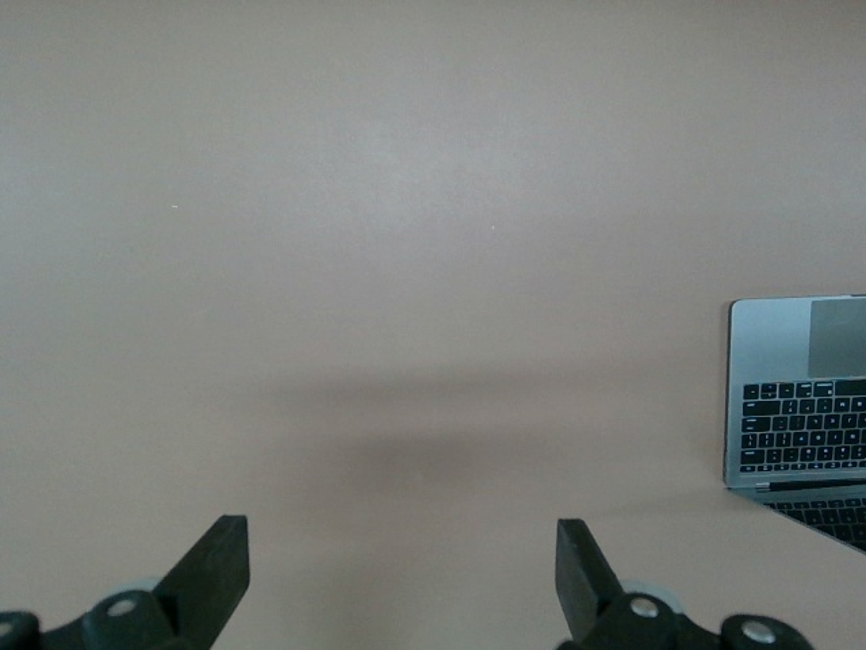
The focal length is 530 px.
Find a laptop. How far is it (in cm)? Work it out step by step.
Location: (794, 423)
Edge pixels: (794, 298), (794, 517)
Span in the image = 517 - 298 = 219 px
True span ≈ 23.8 cm
Depth = focal length * true span / span in the image = 530 * 23.8 / 219 = 57.6 cm
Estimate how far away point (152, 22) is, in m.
0.512
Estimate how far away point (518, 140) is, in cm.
53.0
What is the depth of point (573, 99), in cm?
52.5
